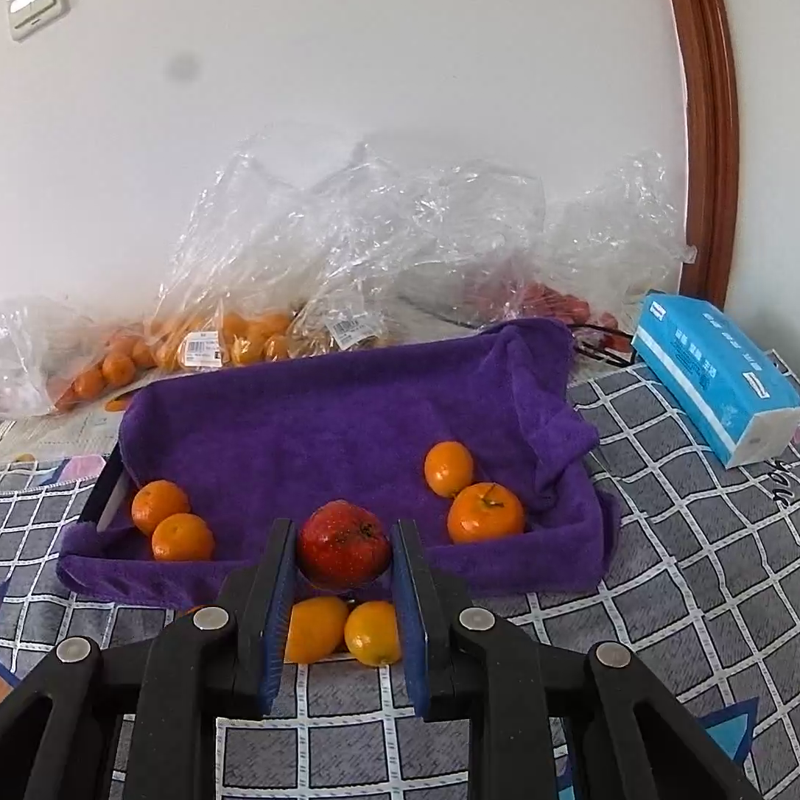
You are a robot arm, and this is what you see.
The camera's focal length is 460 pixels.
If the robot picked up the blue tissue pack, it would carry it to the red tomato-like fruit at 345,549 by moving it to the left in the frame.
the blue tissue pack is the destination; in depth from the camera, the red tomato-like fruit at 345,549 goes farther
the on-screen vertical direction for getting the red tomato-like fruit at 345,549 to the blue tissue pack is up
